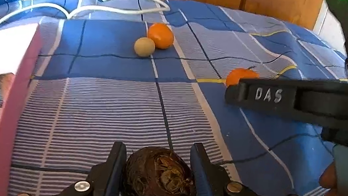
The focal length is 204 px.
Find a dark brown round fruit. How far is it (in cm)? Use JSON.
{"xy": [158, 184], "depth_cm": 9.2}
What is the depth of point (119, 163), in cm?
9.8
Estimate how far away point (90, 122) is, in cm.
15.8
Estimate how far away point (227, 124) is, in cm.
17.1
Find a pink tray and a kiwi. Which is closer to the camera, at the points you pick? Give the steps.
Pink tray: at (7, 128), depth ≈ 11.3 cm
Kiwi: at (144, 46), depth ≈ 24.4 cm
Depths: 11.3 < 24.4
Closer to the camera: pink tray
